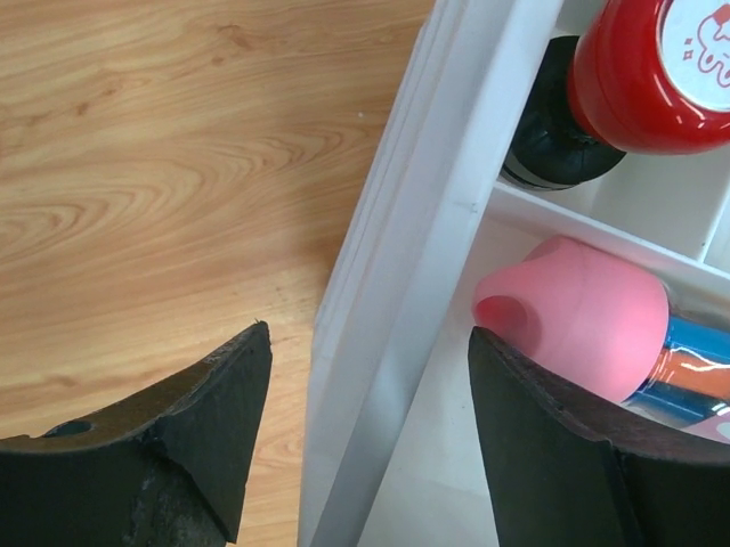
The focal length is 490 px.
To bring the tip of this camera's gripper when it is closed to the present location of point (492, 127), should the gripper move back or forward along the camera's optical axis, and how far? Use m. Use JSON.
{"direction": "back", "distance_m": 0.045}

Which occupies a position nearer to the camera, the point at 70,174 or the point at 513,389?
the point at 513,389

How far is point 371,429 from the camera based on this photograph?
0.374 feet

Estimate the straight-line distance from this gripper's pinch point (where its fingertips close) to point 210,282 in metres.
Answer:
0.23

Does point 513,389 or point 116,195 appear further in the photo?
point 116,195

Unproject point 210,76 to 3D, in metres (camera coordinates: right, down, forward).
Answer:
(-0.105, -0.134, 0.337)

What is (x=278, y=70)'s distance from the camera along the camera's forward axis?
1.116ft

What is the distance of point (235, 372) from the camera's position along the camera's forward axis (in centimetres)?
11.0

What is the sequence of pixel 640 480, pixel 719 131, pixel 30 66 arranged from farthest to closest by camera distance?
pixel 30 66 > pixel 719 131 > pixel 640 480

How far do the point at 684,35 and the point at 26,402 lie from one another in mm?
424

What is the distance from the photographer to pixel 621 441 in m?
0.07

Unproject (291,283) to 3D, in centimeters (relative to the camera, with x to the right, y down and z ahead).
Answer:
(-5.3, 0.7, 35.7)

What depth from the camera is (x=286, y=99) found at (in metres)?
0.34

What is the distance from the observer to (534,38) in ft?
0.34

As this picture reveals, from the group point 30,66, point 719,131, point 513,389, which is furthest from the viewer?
point 30,66

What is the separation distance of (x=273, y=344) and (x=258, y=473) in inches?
3.96

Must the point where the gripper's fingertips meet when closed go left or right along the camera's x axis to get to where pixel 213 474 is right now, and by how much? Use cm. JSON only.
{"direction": "left", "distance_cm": 3.1}

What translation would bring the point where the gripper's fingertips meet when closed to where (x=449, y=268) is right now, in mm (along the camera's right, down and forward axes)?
(17, -20, -41)

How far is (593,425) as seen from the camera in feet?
0.25

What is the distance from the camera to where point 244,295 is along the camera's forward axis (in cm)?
35.5

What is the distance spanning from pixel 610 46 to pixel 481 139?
0.06 metres

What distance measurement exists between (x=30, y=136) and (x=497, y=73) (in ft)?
1.13

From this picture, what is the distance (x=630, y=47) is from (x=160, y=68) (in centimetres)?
30.3

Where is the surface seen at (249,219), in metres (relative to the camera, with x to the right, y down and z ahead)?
(-0.081, -0.038, 0.349)

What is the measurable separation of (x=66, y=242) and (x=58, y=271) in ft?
0.07

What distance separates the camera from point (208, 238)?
1.144 feet

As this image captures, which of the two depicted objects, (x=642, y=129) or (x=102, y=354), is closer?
(x=642, y=129)
